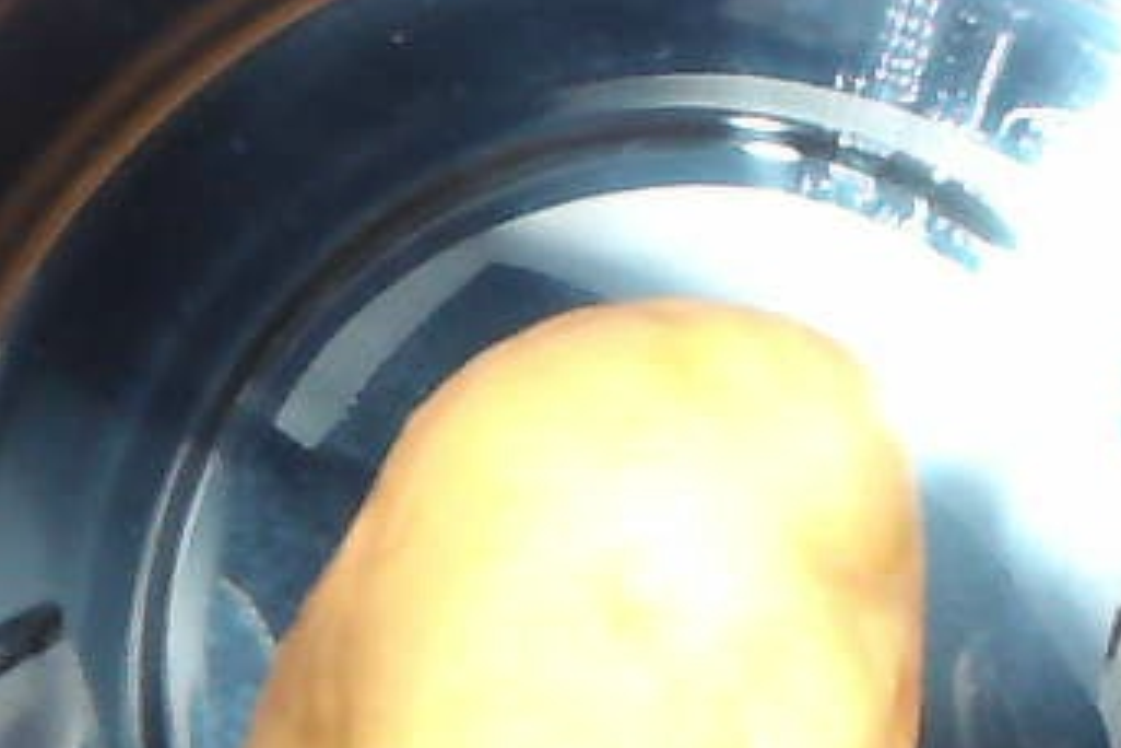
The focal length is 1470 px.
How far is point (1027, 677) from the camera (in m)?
0.190
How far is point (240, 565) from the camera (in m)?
0.191
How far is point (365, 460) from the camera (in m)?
0.196
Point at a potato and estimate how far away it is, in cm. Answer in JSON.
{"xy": [588, 710], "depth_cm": 11.1}
